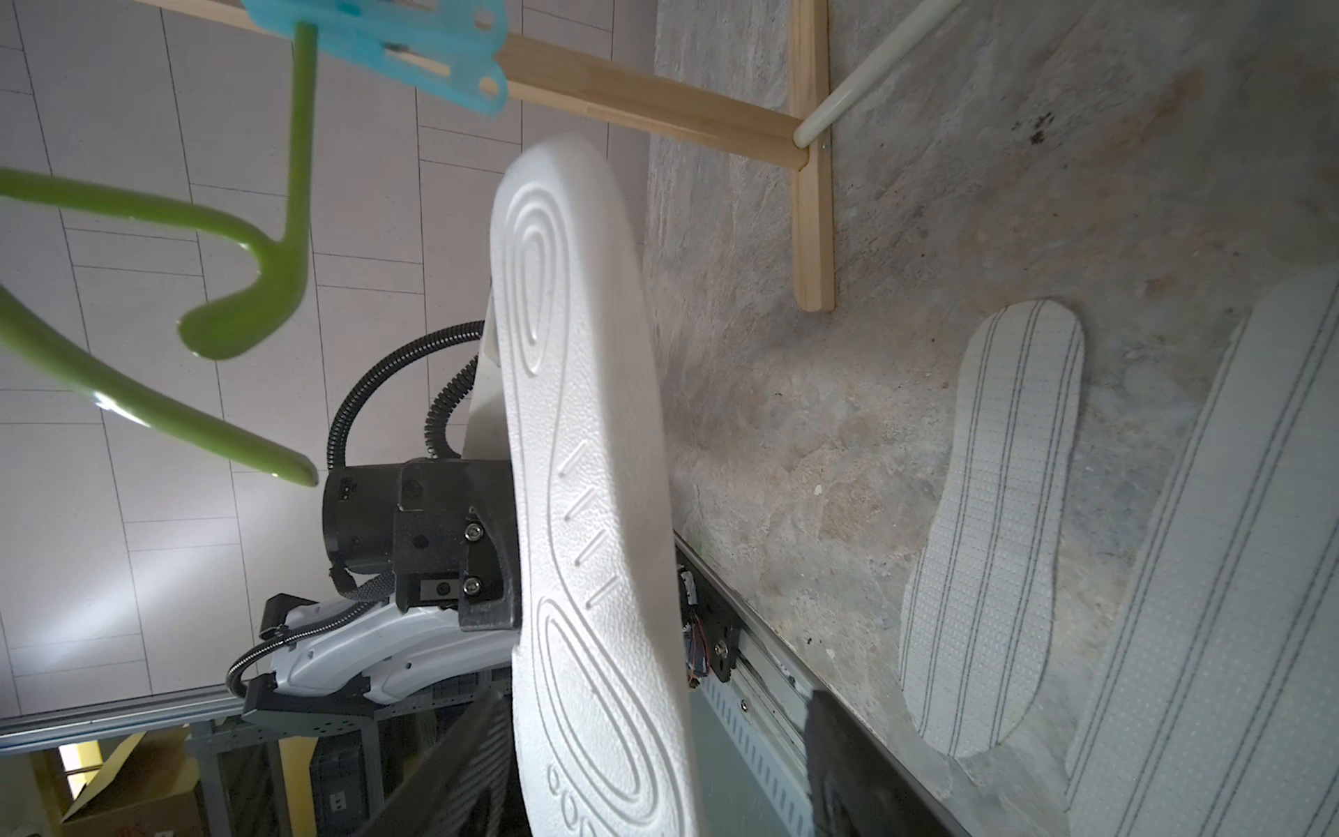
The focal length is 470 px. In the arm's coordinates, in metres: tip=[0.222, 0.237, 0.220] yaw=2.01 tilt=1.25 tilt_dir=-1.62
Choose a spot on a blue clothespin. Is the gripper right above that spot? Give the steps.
Blue clothespin: at (374, 27)
Where the gripper would land: (1199, 601)
Error right in the image ≈ -0.038 m
Error up in the image ≈ 0.142 m
Image right, in the arm's axes = (cos(yaw), sin(yaw)) = (cos(2.01), sin(2.01)) = (-0.425, 0.905)
Image up, in the arm's axes = (-sin(yaw), cos(yaw)) = (-0.905, -0.425)
Move = error right × image right + error up × image up = -0.038 × (-0.425, 0.905) + 0.142 × (-0.905, -0.425) = (-0.112, -0.095) m
Goal = tip + move = (0.222, 0.237) + (-0.112, -0.095) = (0.110, 0.142) m
Length of the move = √((-0.112)² + (-0.095)²) = 0.147 m
Lined up (within 0.02 m)? 0.147 ≥ 0.02, so no
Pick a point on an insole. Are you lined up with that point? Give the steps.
Insole: at (978, 594)
Where the gripper would land: (1199, 601)
Error right in the image ≈ -0.078 m
Error up in the image ≈ -0.021 m
Image right, in the arm's axes = (cos(yaw), sin(yaw)) = (cos(2.01), sin(2.01)) = (-0.425, 0.905)
Image up, in the arm's axes = (-sin(yaw), cos(yaw)) = (-0.905, -0.425)
Move = error right × image right + error up × image up = -0.078 × (-0.425, 0.905) + (-0.021) × (-0.905, -0.425) = (0.052, -0.062) m
Goal = tip + move = (0.222, 0.237) + (0.052, -0.062) = (0.274, 0.175) m
Length of the move = √(0.052² + (-0.062)²) = 0.081 m
Lined up (within 0.02 m)? 0.081 ≥ 0.02, so no
